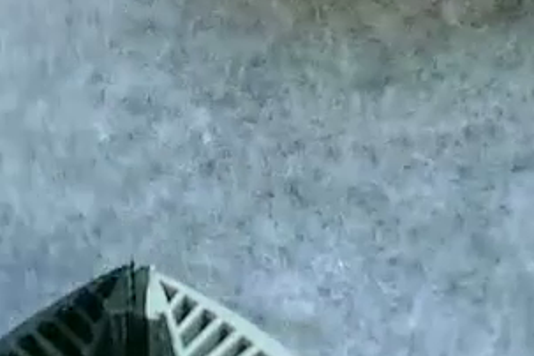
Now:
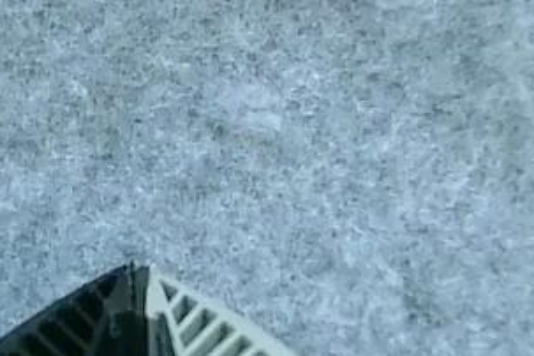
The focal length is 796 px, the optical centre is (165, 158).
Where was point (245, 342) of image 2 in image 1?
on the gripper
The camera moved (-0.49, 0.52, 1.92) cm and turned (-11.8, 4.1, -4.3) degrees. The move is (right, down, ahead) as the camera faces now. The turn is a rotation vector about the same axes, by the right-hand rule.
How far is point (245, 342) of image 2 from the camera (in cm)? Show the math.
Match in image 1: it moves with the camera, so can't triangulate
Depth by eye ≈ 10.6 cm
